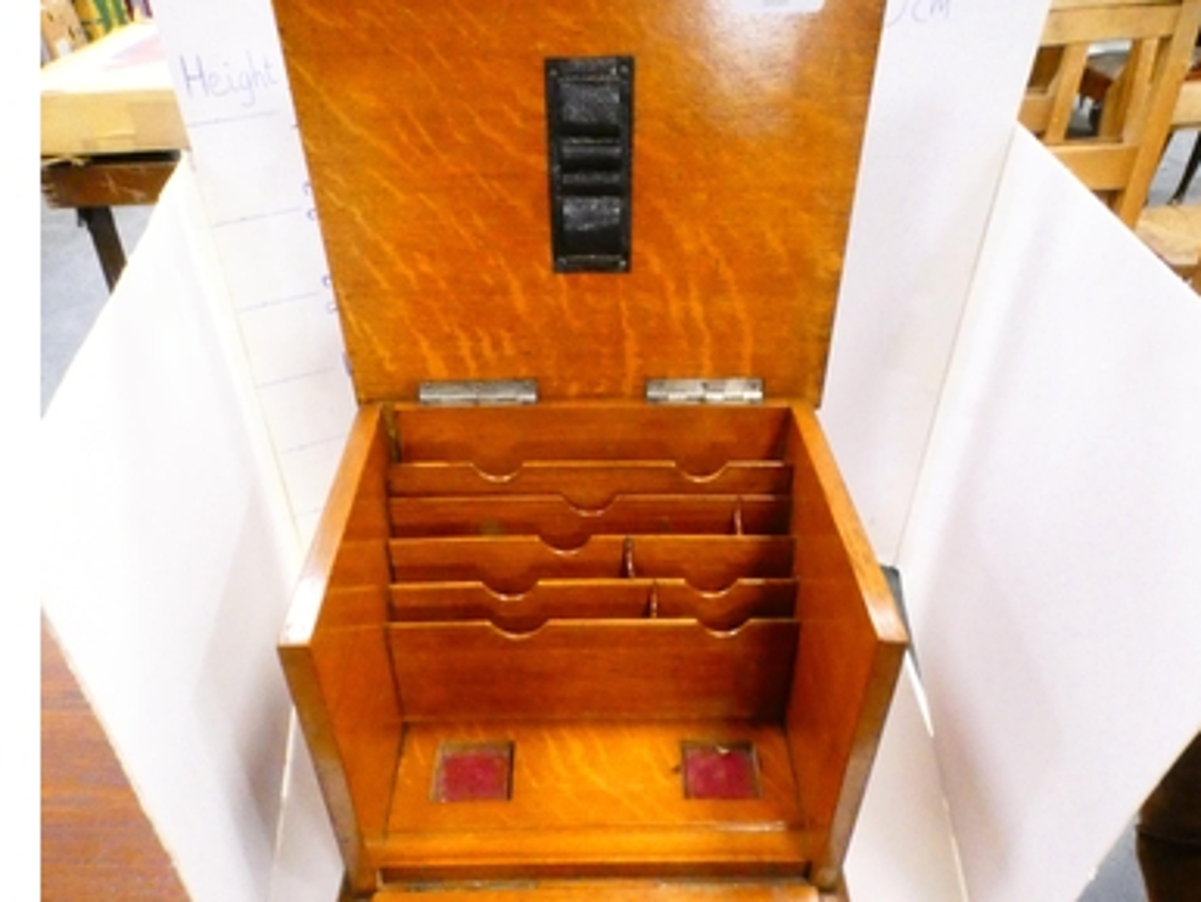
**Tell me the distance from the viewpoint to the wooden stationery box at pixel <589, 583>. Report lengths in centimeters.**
That's 71.0 cm.

